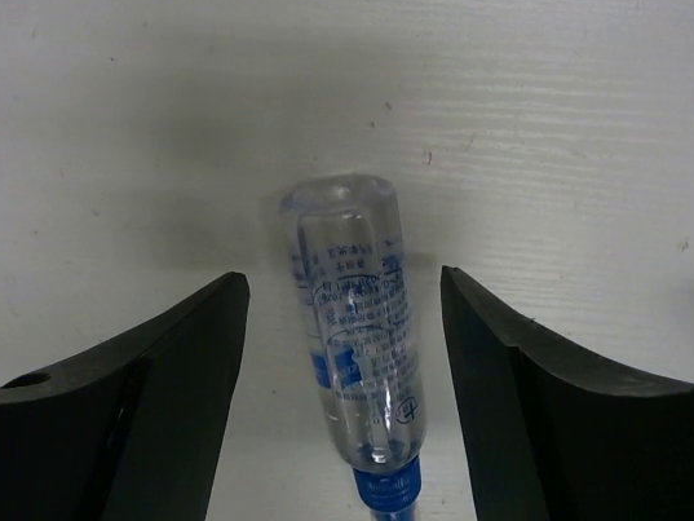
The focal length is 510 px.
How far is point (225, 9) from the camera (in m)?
0.135
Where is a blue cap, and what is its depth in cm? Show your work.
Location: (389, 494)
Endpoints: (362, 499), (420, 487)
Size in the image = sqrt((420 - 362)^2 + (499 - 487)^2) = 59 px
Real size ≈ 1.9 cm
Depth = focal length * real size / size in the image = 510 * 1.9 / 59 = 16.4 cm
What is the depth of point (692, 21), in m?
0.135
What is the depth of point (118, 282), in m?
0.164
